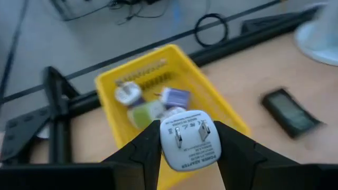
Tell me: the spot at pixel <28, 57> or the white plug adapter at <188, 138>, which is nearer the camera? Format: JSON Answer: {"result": "white plug adapter at <188, 138>"}
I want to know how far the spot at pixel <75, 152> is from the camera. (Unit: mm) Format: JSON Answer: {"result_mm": 217}
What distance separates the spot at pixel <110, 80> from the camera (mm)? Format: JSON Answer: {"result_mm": 213}
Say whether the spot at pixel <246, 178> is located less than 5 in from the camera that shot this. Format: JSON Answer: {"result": true}
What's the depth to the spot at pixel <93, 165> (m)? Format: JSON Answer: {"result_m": 0.035}
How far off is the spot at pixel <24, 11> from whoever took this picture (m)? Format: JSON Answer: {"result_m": 2.284}
